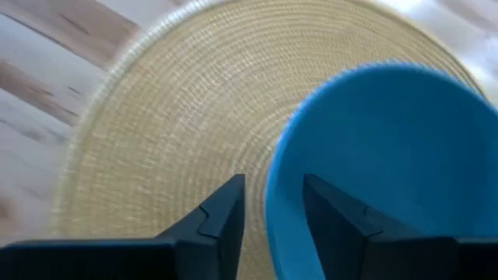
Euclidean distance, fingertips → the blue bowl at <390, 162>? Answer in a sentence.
The blue bowl at <390, 162> is 7.8 cm away.
